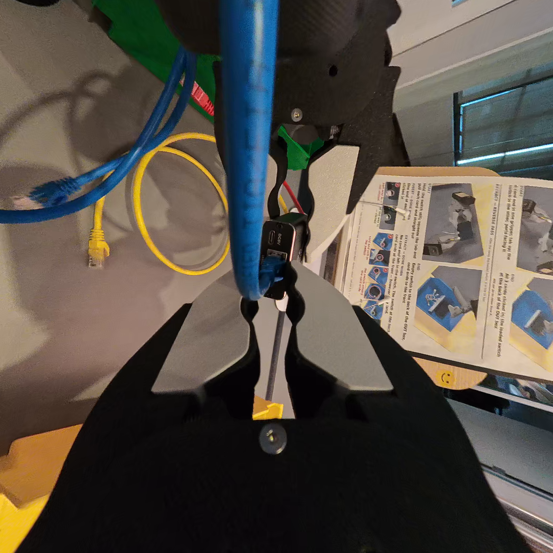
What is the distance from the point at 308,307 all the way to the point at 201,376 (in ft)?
0.15

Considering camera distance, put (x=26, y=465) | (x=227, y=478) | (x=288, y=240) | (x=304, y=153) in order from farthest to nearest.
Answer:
(x=304, y=153), (x=26, y=465), (x=288, y=240), (x=227, y=478)

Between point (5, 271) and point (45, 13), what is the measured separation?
225mm

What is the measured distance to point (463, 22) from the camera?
2.29 m

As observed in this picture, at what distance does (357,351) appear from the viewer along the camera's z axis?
0.245ft

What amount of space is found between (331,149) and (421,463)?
13.5cm

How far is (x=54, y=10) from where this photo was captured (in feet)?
0.67

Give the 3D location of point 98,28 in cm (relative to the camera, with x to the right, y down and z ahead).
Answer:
(-17.5, -24.4, 22.8)

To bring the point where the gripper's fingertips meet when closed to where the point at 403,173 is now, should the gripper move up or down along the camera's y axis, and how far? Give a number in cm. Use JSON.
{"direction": "up", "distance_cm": 16.6}

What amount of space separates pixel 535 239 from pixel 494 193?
0.09m

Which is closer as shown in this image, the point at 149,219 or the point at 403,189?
the point at 149,219

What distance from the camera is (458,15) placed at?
223.9cm

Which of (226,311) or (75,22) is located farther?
(75,22)

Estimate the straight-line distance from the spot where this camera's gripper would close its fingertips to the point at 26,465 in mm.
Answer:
243

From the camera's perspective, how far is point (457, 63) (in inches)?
90.23

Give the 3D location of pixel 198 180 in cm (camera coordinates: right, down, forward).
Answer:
(-11.0, -13.4, 32.5)

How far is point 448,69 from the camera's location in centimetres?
234.5

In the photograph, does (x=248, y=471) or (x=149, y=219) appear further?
(x=149, y=219)

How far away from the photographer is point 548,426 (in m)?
3.20

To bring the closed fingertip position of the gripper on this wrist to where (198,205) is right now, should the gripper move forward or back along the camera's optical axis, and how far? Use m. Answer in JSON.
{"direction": "forward", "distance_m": 0.183}

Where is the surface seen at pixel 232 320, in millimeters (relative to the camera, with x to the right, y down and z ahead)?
(-16, 16, 87)

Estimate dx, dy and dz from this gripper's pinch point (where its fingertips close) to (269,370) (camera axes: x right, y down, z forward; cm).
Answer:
(-1.3, 20.7, 35.0)

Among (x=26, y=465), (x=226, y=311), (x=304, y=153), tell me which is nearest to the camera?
(x=226, y=311)

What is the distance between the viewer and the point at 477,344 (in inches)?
13.23

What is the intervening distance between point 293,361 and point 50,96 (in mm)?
309

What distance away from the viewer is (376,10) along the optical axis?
0.09 metres

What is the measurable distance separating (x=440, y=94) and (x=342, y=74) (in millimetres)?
3789
